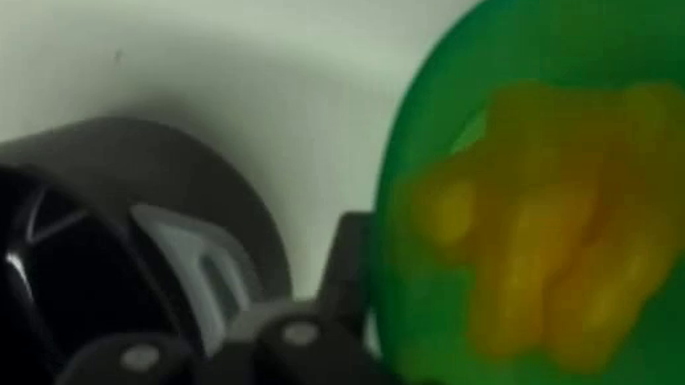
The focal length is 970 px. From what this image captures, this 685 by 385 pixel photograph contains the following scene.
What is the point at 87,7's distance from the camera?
12.32 inches

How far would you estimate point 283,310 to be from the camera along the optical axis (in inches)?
4.98

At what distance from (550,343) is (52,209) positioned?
0.215 m

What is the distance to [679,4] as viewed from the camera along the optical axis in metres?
0.145

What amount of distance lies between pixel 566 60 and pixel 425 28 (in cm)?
15.1

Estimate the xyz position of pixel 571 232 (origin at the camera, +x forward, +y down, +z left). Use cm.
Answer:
(14.4, 0.6, -3.4)

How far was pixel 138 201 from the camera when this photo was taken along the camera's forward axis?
0.238 metres

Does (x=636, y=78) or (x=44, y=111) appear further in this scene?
(x=44, y=111)

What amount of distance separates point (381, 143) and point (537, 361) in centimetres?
16.5

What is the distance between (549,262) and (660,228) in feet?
0.058

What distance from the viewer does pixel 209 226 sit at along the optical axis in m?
0.232

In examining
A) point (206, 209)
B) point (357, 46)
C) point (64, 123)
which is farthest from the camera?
point (64, 123)

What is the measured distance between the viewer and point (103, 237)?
1.050ft

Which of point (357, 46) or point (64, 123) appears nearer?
point (357, 46)

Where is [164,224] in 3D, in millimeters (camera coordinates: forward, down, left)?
(230, 7, 41)

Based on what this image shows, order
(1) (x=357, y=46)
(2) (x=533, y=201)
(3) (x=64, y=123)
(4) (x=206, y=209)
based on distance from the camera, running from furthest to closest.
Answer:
(3) (x=64, y=123)
(1) (x=357, y=46)
(4) (x=206, y=209)
(2) (x=533, y=201)

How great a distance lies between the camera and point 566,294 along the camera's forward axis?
0.145 m

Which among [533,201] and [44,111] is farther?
[44,111]

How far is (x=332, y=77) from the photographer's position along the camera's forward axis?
0.304 metres

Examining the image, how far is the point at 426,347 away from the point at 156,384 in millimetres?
50

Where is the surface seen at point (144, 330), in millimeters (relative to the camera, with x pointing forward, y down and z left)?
(322, 44, 64)

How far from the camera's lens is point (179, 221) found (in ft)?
0.763
